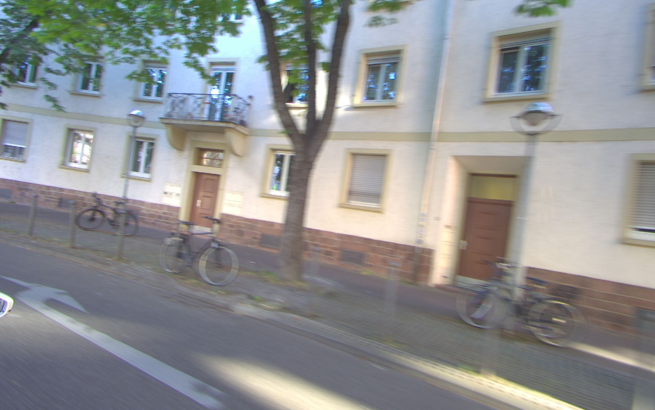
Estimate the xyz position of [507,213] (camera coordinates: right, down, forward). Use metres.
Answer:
(4.65, -0.03, 8.77)

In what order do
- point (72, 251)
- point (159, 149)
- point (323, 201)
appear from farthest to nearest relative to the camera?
1. point (159, 149)
2. point (323, 201)
3. point (72, 251)

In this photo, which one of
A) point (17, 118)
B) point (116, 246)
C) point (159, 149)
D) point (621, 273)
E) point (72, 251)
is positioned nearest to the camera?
point (621, 273)

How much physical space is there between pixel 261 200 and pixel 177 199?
3629 mm

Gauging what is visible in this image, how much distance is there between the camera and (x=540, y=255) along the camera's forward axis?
7645 mm

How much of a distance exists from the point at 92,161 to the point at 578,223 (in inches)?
655

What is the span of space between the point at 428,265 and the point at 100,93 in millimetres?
14314

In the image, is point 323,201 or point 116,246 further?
point 323,201

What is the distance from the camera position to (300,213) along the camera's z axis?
6.91 m

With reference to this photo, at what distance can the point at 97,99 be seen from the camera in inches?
547

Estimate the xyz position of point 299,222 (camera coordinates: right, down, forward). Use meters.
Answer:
(-0.60, 0.17, 6.92)

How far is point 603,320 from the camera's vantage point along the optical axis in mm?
6860

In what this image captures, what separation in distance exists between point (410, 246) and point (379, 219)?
1.19m

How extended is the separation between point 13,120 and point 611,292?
2107 centimetres

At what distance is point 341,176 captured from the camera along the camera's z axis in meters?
10.5

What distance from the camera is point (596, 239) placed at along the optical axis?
23.3 ft

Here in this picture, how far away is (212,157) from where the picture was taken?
13.8 metres

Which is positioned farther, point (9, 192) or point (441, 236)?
point (9, 192)

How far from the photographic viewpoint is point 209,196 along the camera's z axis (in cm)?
1274

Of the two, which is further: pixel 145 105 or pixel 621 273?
pixel 145 105

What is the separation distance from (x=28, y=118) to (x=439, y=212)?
1692 centimetres

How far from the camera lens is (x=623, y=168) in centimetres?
696

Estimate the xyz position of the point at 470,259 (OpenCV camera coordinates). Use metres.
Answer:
(3.84, 1.17, 9.15)
